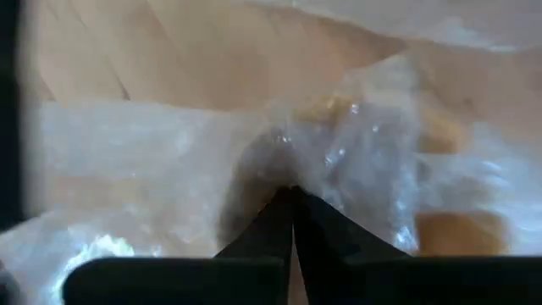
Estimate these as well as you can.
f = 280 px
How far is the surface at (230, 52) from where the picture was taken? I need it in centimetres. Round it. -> 17 cm.
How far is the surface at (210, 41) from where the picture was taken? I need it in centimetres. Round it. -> 17 cm.
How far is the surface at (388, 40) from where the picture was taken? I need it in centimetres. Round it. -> 16 cm.
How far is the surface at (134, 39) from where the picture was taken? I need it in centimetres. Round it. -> 17 cm.
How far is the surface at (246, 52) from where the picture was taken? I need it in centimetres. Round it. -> 17 cm.
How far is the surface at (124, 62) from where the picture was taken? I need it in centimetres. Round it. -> 17 cm.
